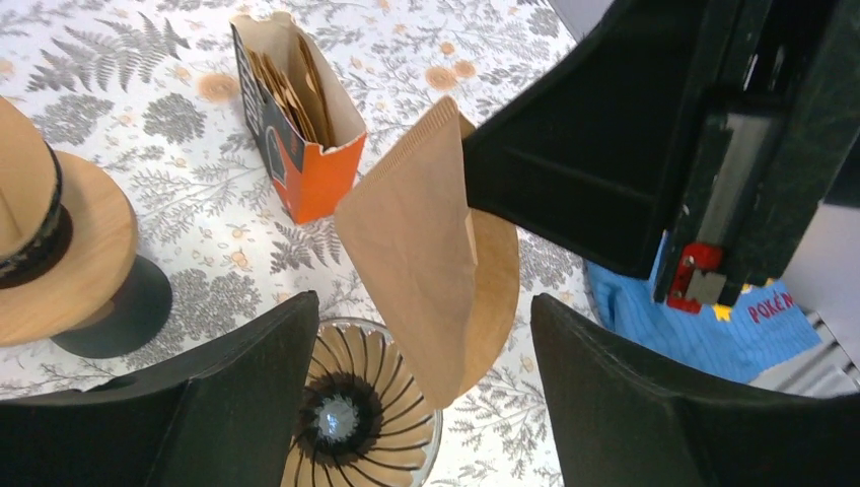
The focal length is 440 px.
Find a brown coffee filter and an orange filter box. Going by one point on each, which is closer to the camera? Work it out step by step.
Brown coffee filter: at (431, 249), depth ≈ 16.8 cm
Orange filter box: at (311, 169), depth ≈ 35.2 cm
Compare the depths: 16.8 < 35.2
Closer: brown coffee filter
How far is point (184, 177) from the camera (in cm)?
42.8
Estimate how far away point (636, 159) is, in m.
0.110
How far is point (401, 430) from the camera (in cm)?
28.3
